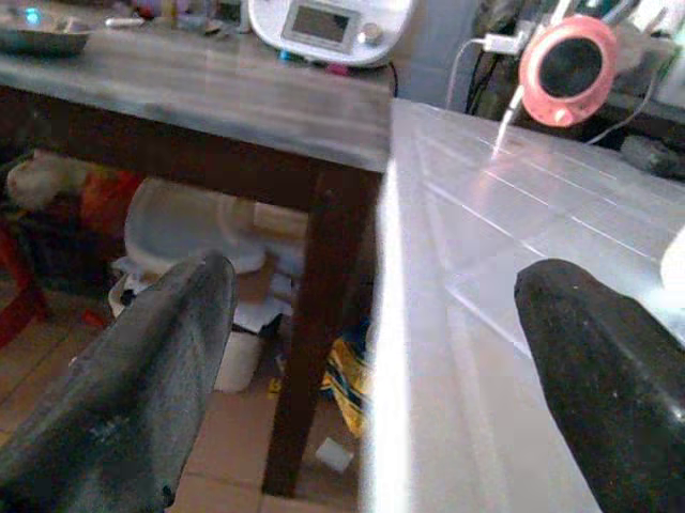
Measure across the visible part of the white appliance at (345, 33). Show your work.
Actual size ~ 24.8 cm
Edge pixels: (257, 33), (401, 33)
Apparent size = 401 - 257 = 144 px
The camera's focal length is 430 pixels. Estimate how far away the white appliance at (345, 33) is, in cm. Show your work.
Depth = focal length * actual size / apparent size = 430 * 24.8 / 144 = 74.1 cm
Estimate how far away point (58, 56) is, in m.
0.472
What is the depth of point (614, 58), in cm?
63.1
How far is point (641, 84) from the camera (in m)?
0.725
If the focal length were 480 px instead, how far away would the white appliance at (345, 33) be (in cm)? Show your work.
Depth = focal length * actual size / apparent size = 480 * 24.8 / 144 = 82.7 cm
